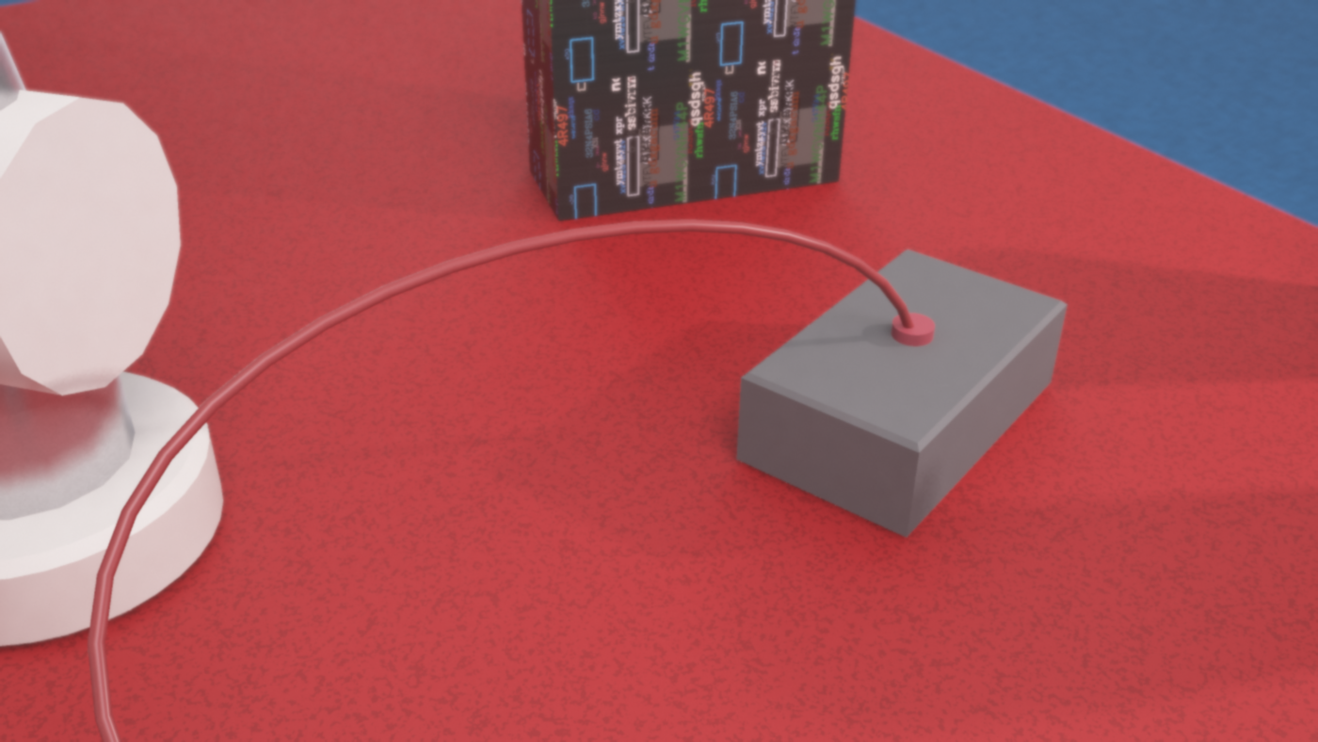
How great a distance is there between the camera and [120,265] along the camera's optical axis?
1.301 ft

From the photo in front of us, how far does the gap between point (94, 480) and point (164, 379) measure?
0.401ft

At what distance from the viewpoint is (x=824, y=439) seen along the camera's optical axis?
1.521 ft

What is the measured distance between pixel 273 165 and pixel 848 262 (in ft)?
1.262

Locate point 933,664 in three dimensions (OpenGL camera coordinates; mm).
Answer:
(86, -92, -413)

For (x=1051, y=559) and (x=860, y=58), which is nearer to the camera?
(x=1051, y=559)

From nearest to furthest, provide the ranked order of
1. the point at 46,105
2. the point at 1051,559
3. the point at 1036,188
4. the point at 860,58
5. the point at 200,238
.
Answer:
the point at 46,105 < the point at 1051,559 < the point at 200,238 < the point at 1036,188 < the point at 860,58

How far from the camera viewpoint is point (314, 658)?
0.413 meters

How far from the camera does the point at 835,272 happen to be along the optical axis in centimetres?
62.0

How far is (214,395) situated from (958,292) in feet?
0.997

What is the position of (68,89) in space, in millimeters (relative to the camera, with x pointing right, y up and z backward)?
(-360, 171, -800)

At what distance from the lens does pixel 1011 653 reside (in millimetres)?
417

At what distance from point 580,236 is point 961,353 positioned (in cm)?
17.1

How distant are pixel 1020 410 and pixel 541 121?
0.282m

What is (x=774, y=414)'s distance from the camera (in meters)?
0.474

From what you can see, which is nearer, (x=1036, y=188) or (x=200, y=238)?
(x=200, y=238)

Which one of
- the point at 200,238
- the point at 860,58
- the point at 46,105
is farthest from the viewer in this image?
the point at 860,58

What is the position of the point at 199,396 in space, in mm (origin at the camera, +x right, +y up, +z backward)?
(-186, -10, -531)

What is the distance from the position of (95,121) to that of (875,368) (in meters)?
0.271

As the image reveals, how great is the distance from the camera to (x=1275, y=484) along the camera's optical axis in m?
0.490

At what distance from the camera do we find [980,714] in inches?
15.60

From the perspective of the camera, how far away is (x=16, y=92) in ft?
1.202
